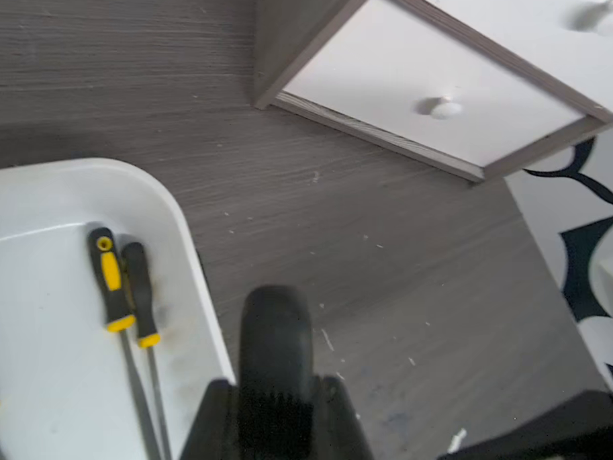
Input: I want to know how far pixel (50, 277) is from the camera. Answer in a sentence.
Output: It's about 10.6 in away.
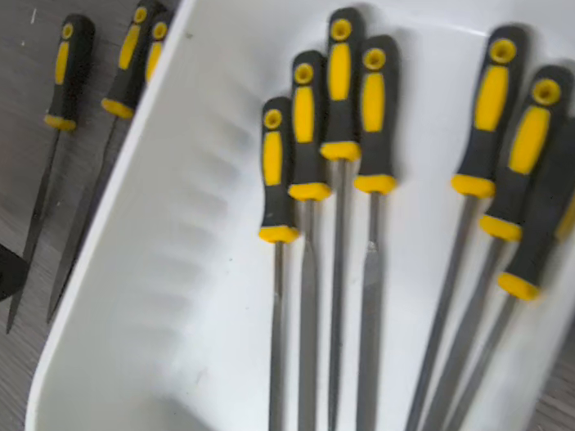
Input: I want to know how far pixel (90, 344) is from the camera. Answer in a sentence.
Output: It's about 8.8 in away.
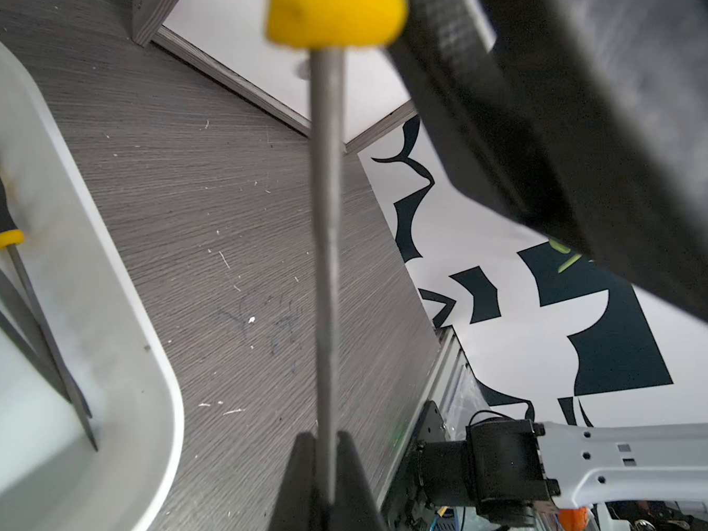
Input: I want to know how far pixel (199, 91) is from the camera. Answer in a sentence.
Output: It's about 13.7 in away.
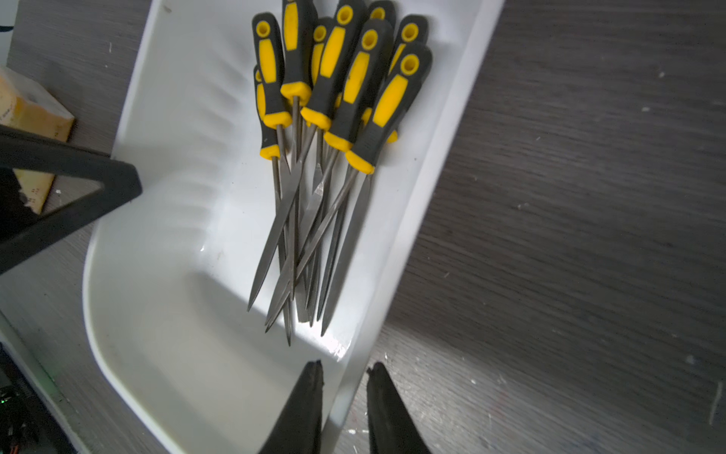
Input: I want to know how far pixel (106, 25) is from the camera. Answer in a sentence.
Output: It's about 10.5 in away.
